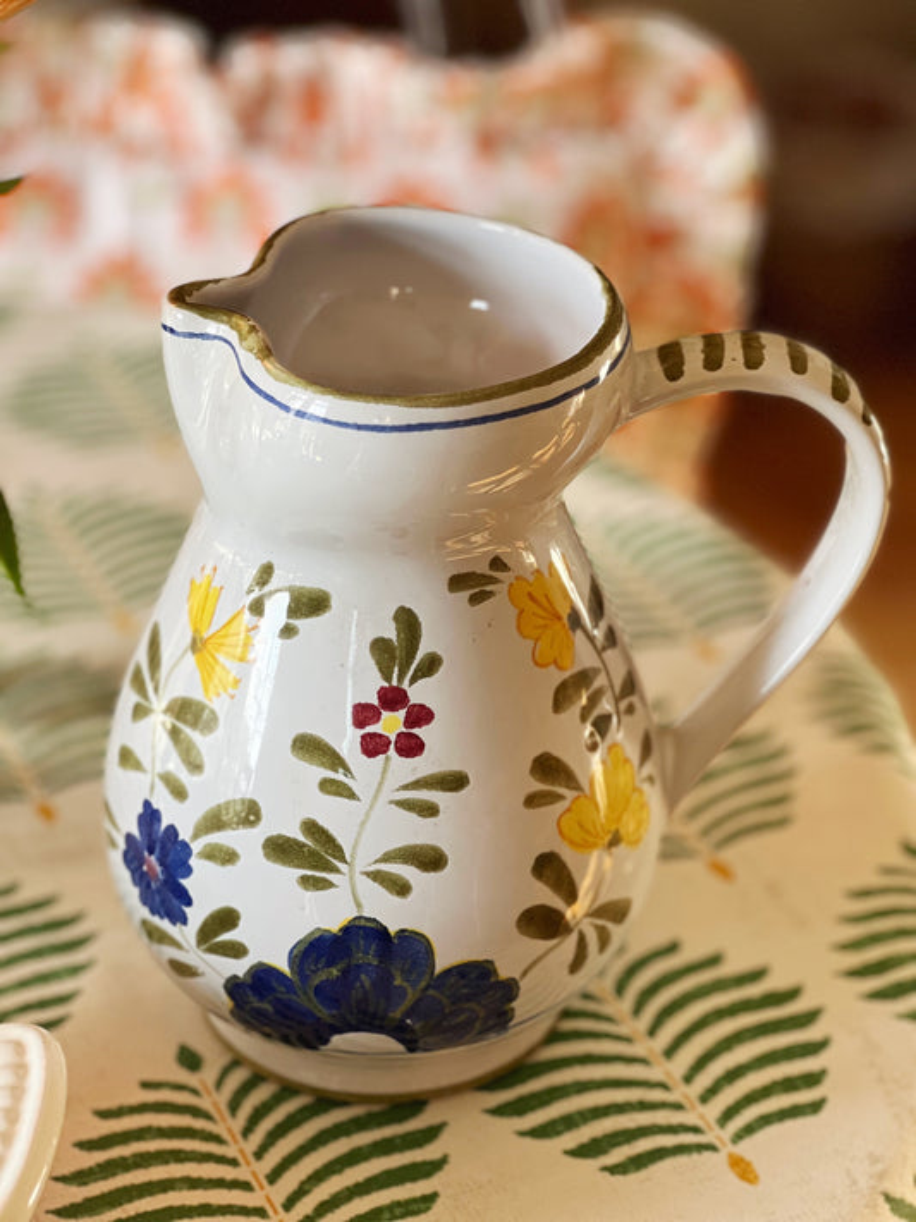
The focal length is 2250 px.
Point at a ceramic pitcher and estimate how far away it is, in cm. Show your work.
Position in the image: (416, 648)
Endpoints: (334, 1088), (499, 229)
Span in pixels = √((499 − 334)² + (1088 − 229)²) = 875 px
Physical span ≈ 20.2 cm
Depth = focal length × physical span / span in pixels = 2250 × 20.2 / 875 = 51.9 cm
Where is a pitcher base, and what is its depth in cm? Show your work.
Position in the image: (384, 1066)
Endpoints: (243, 1059), (545, 1035)
Span in pixels = √((545 − 243)² + (1059 − 1035)²) = 303 px
Physical span ≈ 7.6 cm
Depth = focal length × physical span / span in pixels = 2250 × 7.6 / 303 = 56.4 cm
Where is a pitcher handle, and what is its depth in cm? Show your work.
Position in the image: (830, 549)
Endpoints: (672, 806), (786, 339)
Span in pixels = √((786 − 672)² + (806 − 339)²) = 481 px
Physical span ≈ 11.8 cm
Depth = focal length × physical span / span in pixels = 2250 × 11.8 / 481 = 55.2 cm
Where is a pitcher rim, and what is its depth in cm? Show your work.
Position in the image: (447, 397)
Endpoints: (165, 298), (626, 336)
Span in pixels = √((626 − 165)² + (336 − 298)²) = 463 px
Physical span ≈ 10.2 cm
Depth = focal length × physical span / span in pixels = 2250 × 10.2 / 463 = 49.6 cm
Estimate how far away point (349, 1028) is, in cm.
53.1
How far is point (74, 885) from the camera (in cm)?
62.7
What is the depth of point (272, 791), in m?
0.510
